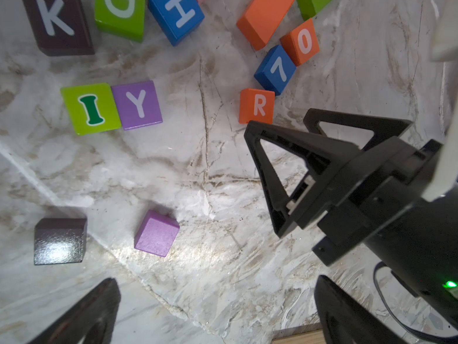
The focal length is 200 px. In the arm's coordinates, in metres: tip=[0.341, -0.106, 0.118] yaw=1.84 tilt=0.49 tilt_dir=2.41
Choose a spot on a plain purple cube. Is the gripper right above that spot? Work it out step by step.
Plain purple cube: at (158, 229)
Going straight down, the gripper lands at: (172, 209)
Error right in the picture ≈ -0.015 m
Error up in the picture ≈ -0.010 m
Picture right, in the arm's axes = (cos(yaw), sin(yaw)) = (cos(1.84), sin(1.84)) = (-0.266, 0.964)
Picture up, in the arm's axes = (-sin(yaw), cos(yaw)) = (-0.964, -0.266)
Move = error right * picture right + error up * picture up = -0.015 * (-0.266, 0.964) + (-0.010) * (-0.964, -0.266) = (0.014, -0.012) m
Target = tip + move = (0.341, -0.106) + (0.014, -0.012) = (0.355, -0.118) m
Length of the move = sqrt(0.014^2 + (-0.012)^2) = 0.018 m
Lined up (within 0.02 m)? 0.018 < 0.02, so yes
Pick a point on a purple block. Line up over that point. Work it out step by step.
Purple block: at (135, 97)
Going straight down, the gripper lands at: (172, 209)
Error right in the picture ≈ -0.026 m
Error up in the picture ≈ 0.091 m
Picture right, in the arm's axes = (cos(yaw), sin(yaw)) = (cos(1.84), sin(1.84)) = (-0.266, 0.964)
Picture up, in the arm's axes = (-sin(yaw), cos(yaw)) = (-0.964, -0.266)
Move = error right * picture right + error up * picture up = -0.026 * (-0.266, 0.964) + 0.091 * (-0.964, -0.266) = (-0.081, -0.049) m
Target = tip + move = (0.341, -0.106) + (-0.081, -0.049) = (0.260, -0.155) m
Length of the move = sqrt((-0.081)^2 + (-0.049)^2) = 0.095 m
Already lined up (within 0.02 m)? 0.095 >= 0.02, so no
